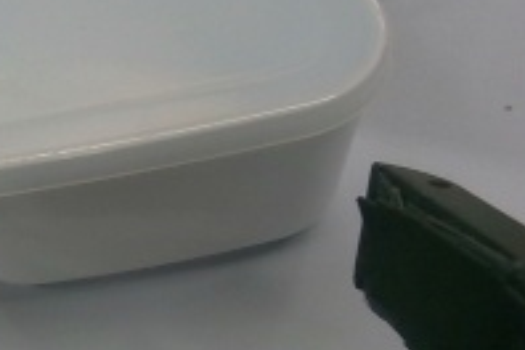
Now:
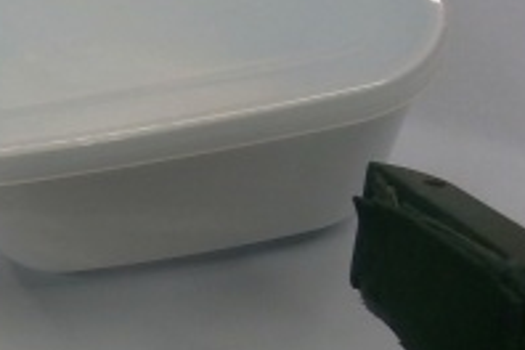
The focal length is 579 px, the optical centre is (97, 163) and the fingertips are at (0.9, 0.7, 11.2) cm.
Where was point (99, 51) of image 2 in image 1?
[68, 70]
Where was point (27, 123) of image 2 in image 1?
out of view
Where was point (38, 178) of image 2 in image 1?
[17, 192]
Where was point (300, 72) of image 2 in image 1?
[257, 88]
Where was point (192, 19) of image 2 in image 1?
[157, 38]
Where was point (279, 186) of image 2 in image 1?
[246, 197]
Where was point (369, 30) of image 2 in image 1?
[318, 48]
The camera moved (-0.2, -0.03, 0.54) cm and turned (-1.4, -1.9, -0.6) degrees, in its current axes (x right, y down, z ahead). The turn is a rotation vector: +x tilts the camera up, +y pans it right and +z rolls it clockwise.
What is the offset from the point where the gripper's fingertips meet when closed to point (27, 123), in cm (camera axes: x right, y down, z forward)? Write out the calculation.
Match in image 1: out of view, so can't triangulate
Depth by eye ~ 12.3 cm
Right of the camera = (x - centre x) * depth / focal length = (27 - 97) * 12.3 / 579 = -1.5 cm
Down from the camera = (y - centre y) * depth / focal length = (123 - 163) * 12.3 / 579 = -0.8 cm
Offset = (right, down, depth) - fingertips = (-1.5, -0.8, 12.3) - (0.9, 0.7, 11.2) = (-2.4, -1.5, 1.1) cm
If I closed now, would that point be between the fingertips? maybe
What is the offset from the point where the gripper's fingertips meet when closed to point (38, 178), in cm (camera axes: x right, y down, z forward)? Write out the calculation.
Match in image 1: (17, 192)
Lens distortion: small
Corrected for the turn = (17, 192) rotated by (1.4, 1.9, 0.6) degrees = (36, 177)
Parallax in x = 36 - 38 = -2 px, too small to triangulate
Depth by eye ~ 12.3 cm
Right of the camera = (x - centre x) * depth / focal length = (38 - 97) * 12.3 / 579 = -1.3 cm
Down from the camera = (y - centre y) * depth / focal length = (178 - 163) * 12.3 / 579 = 0.3 cm
Offset = (right, down, depth) - fingertips = (-1.3, 0.3, 12.3) - (0.9, 0.7, 11.2) = (-2.2, -0.4, 1.1) cm
If I closed now, would that point be between the fingertips? maybe
